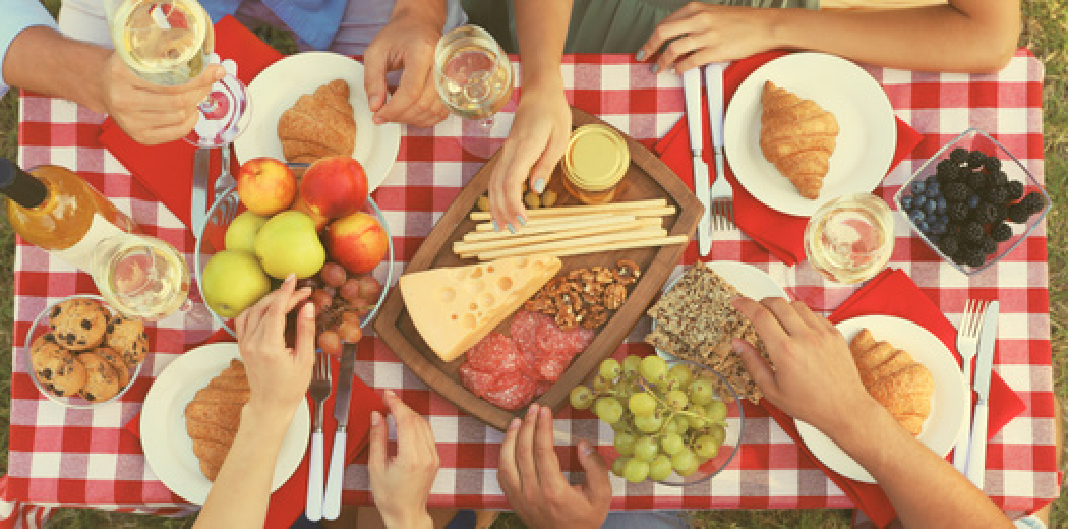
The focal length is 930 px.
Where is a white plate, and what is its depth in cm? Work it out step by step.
Pixel: (833, 96)
Edge pixels: (725, 147), (892, 114)
Apparent span = sqrt((892 - 725)**2 + (147 - 114)**2) = 170 px
Actual span ~ 20.1 cm
Depth = focal length * actual span / apparent span = 930 * 20.1 / 170 = 110.0 cm
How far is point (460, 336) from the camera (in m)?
1.062
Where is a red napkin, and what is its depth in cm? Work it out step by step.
Pixel: (745, 204)
Edge pixels: (676, 125), (806, 218)
Apparent span = sqrt((806 - 676)**2 + (218 - 125)**2) = 160 px
Actual span ~ 18.8 cm
Depth = focal length * actual span / apparent span = 930 * 18.8 / 160 = 109.3 cm
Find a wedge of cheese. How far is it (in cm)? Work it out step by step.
Pixel: (470, 300)
Edge pixels: (413, 322), (560, 263)
Apparent span = sqrt((560 - 413)**2 + (322 - 263)**2) = 158 px
Actual span ~ 18.2 cm
Depth = focal length * actual span / apparent span = 930 * 18.2 / 158 = 107.1 cm
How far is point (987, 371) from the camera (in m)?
1.052
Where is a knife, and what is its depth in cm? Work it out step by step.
Pixel: (983, 393)
Edge pixels: (975, 485), (991, 302)
Apparent span = sqrt((991 - 975)**2 + (485 - 302)**2) = 184 px
Actual span ~ 20.7 cm
Depth = focal length * actual span / apparent span = 930 * 20.7 / 184 = 104.6 cm
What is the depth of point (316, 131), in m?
1.060
